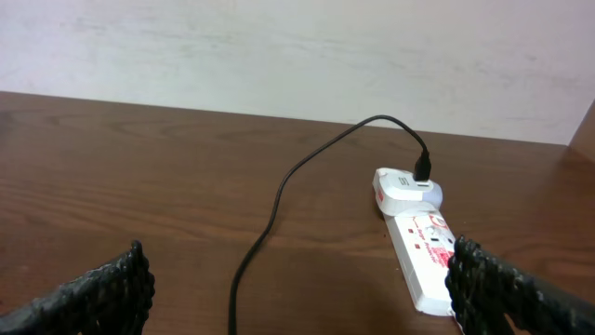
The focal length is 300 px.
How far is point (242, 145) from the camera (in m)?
0.503
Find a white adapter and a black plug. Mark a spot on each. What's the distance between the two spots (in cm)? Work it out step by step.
White adapter: pixel (407, 198), depth: about 33.1 cm
Black plug: pixel (422, 164), depth: about 33.9 cm
Gap across the image: about 4.3 cm
Depth gap = 33.9 - 33.1 = 0.8 cm
Distance = sqrt(gap across the image^2 + depth gap^2) = sqrt(4.3^2 + 0.8^2) = 4.4 cm
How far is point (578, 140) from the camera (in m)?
0.605
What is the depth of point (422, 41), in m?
0.534
